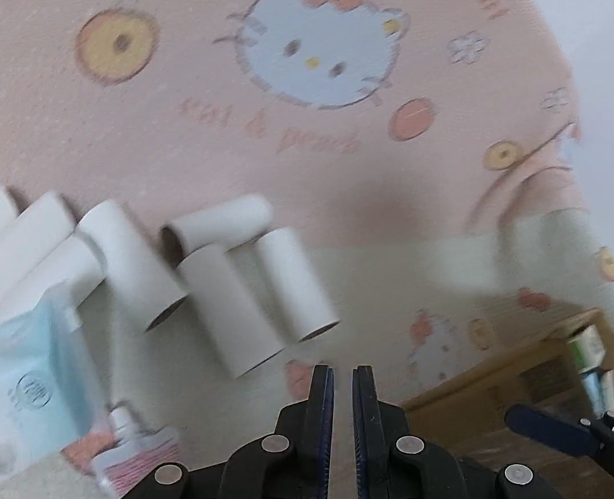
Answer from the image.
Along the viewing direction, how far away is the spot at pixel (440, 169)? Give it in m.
About 0.482 m.
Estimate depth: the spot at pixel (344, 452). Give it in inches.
Approximately 10.3 in.
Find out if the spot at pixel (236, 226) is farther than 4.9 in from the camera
Yes.
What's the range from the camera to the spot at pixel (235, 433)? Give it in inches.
Approximately 9.1 in.
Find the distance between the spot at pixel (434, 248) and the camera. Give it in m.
Maybe 0.526 m.
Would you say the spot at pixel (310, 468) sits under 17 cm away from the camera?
Yes.
